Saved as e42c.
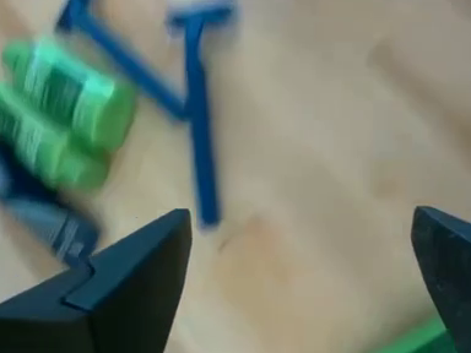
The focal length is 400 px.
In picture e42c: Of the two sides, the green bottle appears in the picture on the left.
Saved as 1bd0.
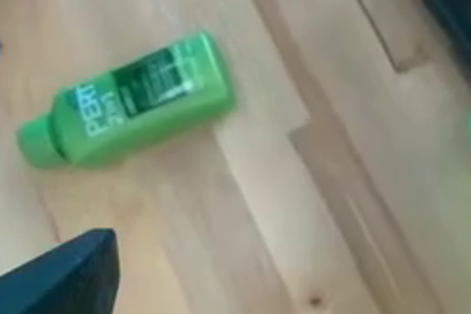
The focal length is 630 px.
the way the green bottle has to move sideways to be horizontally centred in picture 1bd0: right.
